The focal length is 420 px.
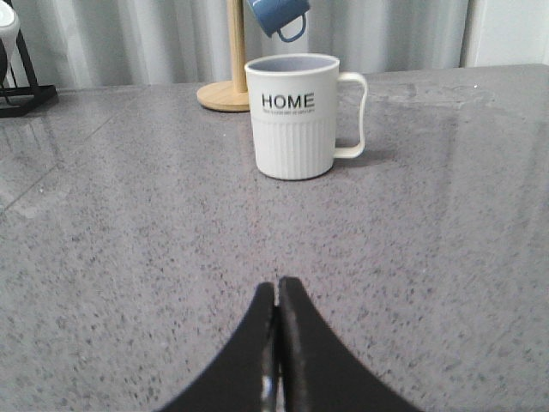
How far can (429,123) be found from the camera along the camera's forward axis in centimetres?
50.9

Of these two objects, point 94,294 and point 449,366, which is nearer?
point 449,366

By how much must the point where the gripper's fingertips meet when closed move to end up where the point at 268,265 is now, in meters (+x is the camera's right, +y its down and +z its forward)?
(-0.005, 0.015, 0.168)

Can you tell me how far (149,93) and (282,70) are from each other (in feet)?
1.19

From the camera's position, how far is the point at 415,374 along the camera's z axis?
0.21 m

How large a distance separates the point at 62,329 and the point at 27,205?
0.567 ft

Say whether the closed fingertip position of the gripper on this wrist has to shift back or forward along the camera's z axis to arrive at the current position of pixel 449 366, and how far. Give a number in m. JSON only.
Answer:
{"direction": "forward", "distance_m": 0.093}

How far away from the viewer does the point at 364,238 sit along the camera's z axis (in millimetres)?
307

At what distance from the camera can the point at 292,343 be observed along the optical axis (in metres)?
0.08

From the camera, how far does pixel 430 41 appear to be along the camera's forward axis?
0.75 m

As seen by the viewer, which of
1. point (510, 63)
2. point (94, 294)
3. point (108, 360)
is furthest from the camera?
point (510, 63)

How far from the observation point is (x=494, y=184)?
36.7cm

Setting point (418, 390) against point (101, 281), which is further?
point (101, 281)

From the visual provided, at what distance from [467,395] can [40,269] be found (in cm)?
27.1

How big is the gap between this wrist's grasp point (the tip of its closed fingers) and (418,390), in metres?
0.12

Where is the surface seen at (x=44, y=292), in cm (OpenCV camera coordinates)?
(-14.6, 6.1, 27.3)

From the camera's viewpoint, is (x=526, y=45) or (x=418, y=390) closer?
(x=418, y=390)

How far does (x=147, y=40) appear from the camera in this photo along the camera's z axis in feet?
2.44

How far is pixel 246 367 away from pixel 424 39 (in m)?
0.79

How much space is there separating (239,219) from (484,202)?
0.646ft

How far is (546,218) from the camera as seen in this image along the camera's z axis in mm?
318

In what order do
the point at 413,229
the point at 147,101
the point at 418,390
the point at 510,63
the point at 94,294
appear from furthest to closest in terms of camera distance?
the point at 510,63, the point at 147,101, the point at 413,229, the point at 94,294, the point at 418,390

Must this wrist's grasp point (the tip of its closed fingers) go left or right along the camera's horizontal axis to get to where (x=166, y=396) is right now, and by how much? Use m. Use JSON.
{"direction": "left", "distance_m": 0.053}

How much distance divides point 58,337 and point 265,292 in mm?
186

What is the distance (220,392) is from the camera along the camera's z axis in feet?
0.22

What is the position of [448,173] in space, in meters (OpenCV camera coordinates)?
(0.162, -0.020, 0.390)

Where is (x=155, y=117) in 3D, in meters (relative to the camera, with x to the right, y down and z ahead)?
(-0.161, -0.110, 0.588)
